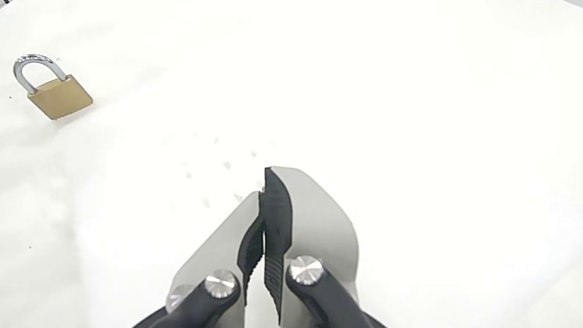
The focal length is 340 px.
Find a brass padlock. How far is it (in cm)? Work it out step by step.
Pixel: (61, 96)
Opposite edges: (20, 57), (74, 111)
Apparent size = sqrt((74 - 20)^2 + (111 - 57)^2) = 76 px
Physical size ≈ 6.2 cm
Distance from the camera = focal length * physical size / apparent size = 340 * 6.2 / 76 = 27.7 cm
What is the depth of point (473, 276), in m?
0.171
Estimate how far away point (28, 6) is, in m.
0.469
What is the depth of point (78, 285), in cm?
22.6
